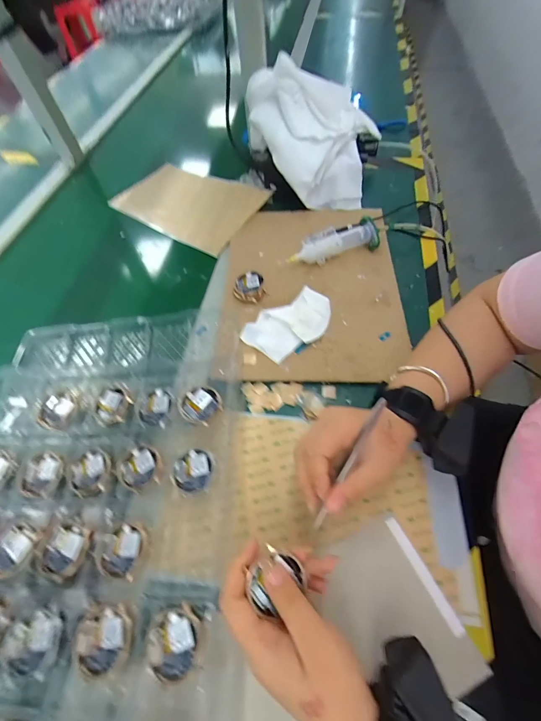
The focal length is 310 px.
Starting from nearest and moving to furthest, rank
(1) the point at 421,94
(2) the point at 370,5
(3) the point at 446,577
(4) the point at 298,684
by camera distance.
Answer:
(4) the point at 298,684, (3) the point at 446,577, (2) the point at 370,5, (1) the point at 421,94

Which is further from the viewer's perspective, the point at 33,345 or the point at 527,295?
the point at 33,345

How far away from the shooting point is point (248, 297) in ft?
1.426

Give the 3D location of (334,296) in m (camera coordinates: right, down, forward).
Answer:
(0.090, -0.091, 0.441)

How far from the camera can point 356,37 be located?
1.204 meters

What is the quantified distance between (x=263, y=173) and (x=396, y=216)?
247 millimetres

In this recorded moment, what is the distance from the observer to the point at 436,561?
28.7 centimetres

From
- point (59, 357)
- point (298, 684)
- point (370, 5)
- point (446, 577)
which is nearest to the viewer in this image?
point (298, 684)

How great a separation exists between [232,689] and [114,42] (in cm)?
197.3

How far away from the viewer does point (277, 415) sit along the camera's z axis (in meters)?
0.367

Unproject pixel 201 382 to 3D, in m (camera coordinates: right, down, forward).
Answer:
(-0.084, 0.027, 0.378)

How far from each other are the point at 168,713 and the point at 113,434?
23.3 cm

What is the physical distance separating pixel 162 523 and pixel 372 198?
1.906 ft

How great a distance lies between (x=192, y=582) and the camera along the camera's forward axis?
28.7 centimetres

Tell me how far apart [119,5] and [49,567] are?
1.986m

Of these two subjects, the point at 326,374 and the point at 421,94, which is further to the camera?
the point at 421,94

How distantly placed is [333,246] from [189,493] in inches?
14.78

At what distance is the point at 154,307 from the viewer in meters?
0.918

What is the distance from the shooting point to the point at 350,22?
1124 millimetres

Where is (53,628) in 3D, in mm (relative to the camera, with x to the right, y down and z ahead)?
(-182, 226, 261)

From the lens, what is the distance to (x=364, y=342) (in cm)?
40.1

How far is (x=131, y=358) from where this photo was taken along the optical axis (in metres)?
0.415

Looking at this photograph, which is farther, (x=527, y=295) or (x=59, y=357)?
(x=59, y=357)
